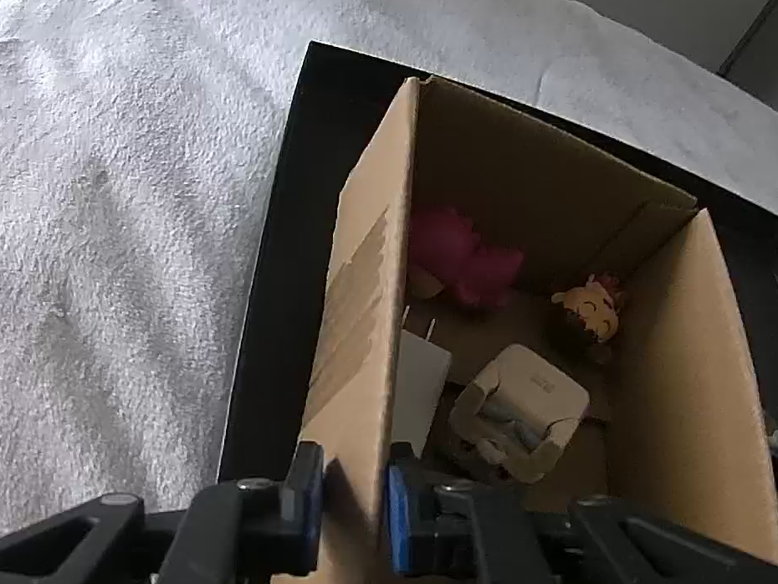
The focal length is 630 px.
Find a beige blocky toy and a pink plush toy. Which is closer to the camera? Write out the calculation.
Beige blocky toy: at (520, 411), depth ~ 21.8 cm
Pink plush toy: at (466, 264), depth ~ 27.6 cm
Compare the depths: 21.8 < 27.6
Closer to the camera: beige blocky toy
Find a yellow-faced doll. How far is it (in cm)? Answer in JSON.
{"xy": [587, 315], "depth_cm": 28.4}
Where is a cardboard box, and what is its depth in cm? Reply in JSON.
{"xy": [365, 352], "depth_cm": 16.8}
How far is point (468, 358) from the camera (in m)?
0.281
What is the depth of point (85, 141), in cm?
31.1
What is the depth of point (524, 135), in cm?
24.6
